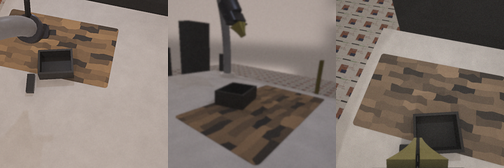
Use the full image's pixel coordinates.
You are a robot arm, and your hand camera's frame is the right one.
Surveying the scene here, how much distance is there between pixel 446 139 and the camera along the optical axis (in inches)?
13.05

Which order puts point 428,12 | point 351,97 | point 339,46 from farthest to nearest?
point 339,46 → point 428,12 → point 351,97

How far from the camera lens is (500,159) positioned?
310 millimetres

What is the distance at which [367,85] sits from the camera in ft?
1.338

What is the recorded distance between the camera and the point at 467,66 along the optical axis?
0.417 metres

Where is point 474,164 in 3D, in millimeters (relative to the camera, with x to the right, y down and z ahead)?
(152, 223, 311)

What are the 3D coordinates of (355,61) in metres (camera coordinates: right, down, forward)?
(-0.785, -0.270, 1.377)

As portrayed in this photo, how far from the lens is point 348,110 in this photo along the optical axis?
38.0cm

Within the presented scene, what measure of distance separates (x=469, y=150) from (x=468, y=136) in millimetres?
36

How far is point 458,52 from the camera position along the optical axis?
43.9 cm

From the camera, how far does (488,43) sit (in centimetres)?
62.0

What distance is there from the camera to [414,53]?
1.467 feet

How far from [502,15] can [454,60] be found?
0.294m

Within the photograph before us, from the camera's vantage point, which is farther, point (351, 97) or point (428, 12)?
point (428, 12)

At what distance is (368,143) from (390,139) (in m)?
0.068

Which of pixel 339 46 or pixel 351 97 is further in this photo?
pixel 339 46

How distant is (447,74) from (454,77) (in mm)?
28
